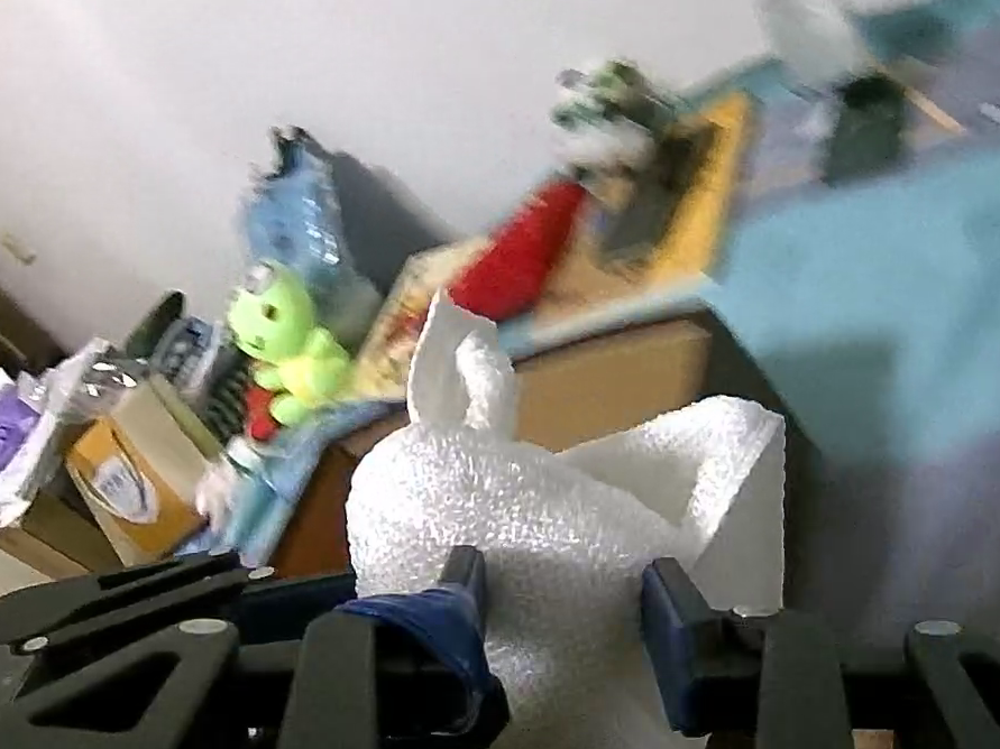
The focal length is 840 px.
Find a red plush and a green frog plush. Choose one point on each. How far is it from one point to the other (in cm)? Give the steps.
Red plush: pixel (504, 283), depth ≈ 72.7 cm
Green frog plush: pixel (304, 369), depth ≈ 87.4 cm
Difference across the image ≈ 24.2 cm
Depth difference = 87.4 − 72.7 = 14.7 cm
Distance = √(difference across the image² + depth difference²) = √(24.2² + 14.7²) = 28.3 cm
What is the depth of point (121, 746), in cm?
6.4
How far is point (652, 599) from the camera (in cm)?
13.2
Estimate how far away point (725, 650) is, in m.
0.101
